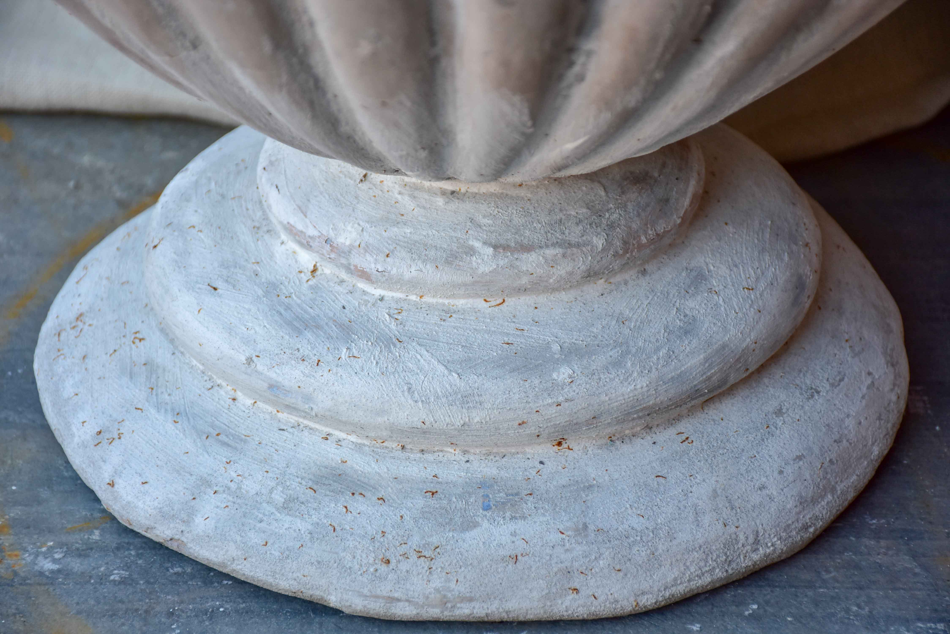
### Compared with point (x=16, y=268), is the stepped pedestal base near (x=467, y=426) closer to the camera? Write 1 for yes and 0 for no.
1

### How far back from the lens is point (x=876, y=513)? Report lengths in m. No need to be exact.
Roughly 0.44 m.

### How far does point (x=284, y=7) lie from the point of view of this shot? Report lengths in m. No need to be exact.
I'd estimate 0.32 m.

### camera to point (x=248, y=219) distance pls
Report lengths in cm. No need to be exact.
It's roughly 46 cm from the lens.

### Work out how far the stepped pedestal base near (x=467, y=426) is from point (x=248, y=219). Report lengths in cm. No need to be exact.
Looks like 12 cm.

